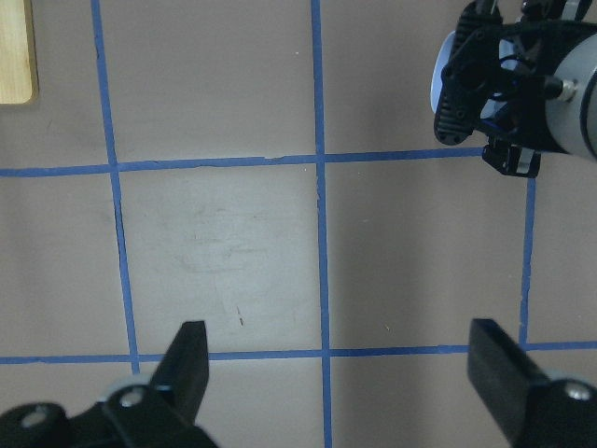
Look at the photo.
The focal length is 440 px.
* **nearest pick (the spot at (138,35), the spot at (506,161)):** the spot at (506,161)
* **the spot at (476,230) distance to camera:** 50.5 cm
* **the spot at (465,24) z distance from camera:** 33.4 cm
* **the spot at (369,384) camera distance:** 54.3 cm
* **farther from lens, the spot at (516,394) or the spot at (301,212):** the spot at (301,212)
